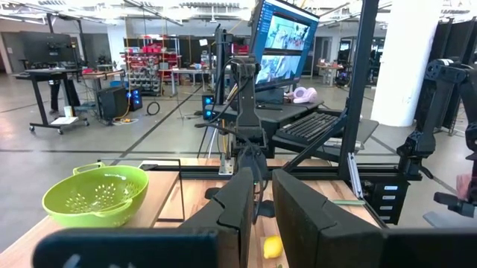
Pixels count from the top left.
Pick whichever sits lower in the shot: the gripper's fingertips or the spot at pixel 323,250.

the spot at pixel 323,250

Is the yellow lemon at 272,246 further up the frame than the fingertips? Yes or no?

no

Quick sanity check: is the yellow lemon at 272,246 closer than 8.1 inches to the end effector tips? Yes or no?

no

